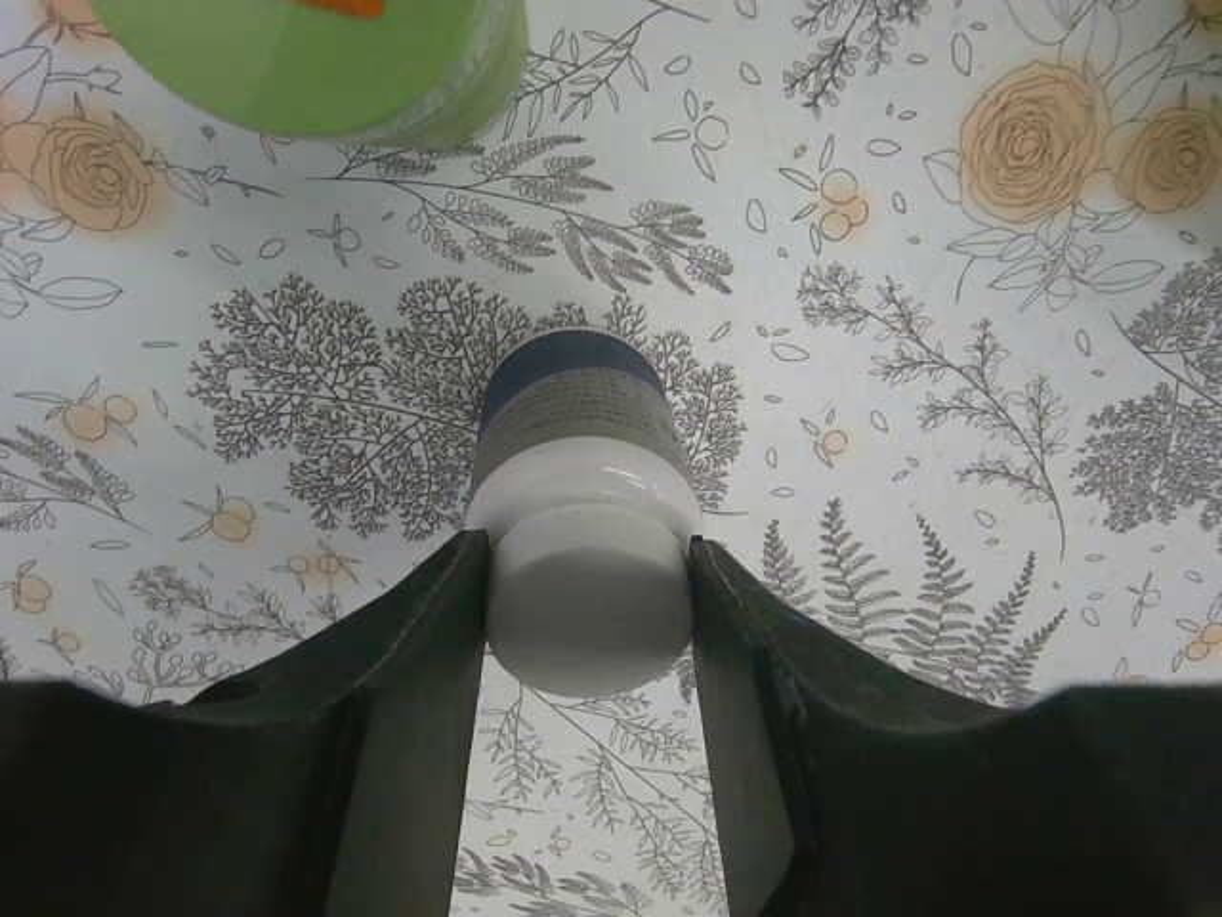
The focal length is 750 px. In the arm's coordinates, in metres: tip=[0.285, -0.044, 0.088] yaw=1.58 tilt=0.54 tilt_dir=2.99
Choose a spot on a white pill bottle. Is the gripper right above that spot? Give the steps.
White pill bottle: at (583, 497)
Spot straight below the gripper: (589, 555)
Offset right in the image ~ -0.001 m
Offset up in the image ~ 0.016 m
Image right, in the arm's axes = (cos(yaw), sin(yaw)) = (cos(1.58), sin(1.58)) = (-0.009, 1.000)
Image up, in the arm's axes = (-sin(yaw), cos(yaw)) = (-1.000, -0.009)
Move = offset right * image right + offset up * image up = -0.001 * (-0.009, 1.000) + 0.016 * (-1.000, -0.009) = (-0.016, -0.001) m
Target = tip + move = (0.285, -0.044) + (-0.016, -0.001) = (0.269, -0.045) m
Length of the move = sqrt((-0.016)**2 + (-0.001)**2) = 0.016 m
Lined up (within 0.02 m)? 0.016 < 0.02, so yes
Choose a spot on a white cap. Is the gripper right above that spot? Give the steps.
White cap: at (587, 591)
Spot straight below the gripper: (589, 555)
Offset right in the image ~ -0.002 m
Offset up in the image ~ 0.003 m
Image right, in the arm's axes = (cos(yaw), sin(yaw)) = (cos(1.58), sin(1.58)) = (-0.009, 1.000)
Image up, in the arm's axes = (-sin(yaw), cos(yaw)) = (-1.000, -0.009)
Move = offset right * image right + offset up * image up = -0.002 * (-0.009, 1.000) + 0.003 * (-1.000, -0.009) = (-0.003, -0.002) m
Target = tip + move = (0.285, -0.044) + (-0.003, -0.002) = (0.282, -0.046) m
Length of the move = sqrt((-0.003)**2 + (-0.002)**2) = 0.004 m
Lined up (within 0.02 m)? 0.004 < 0.02, so yes
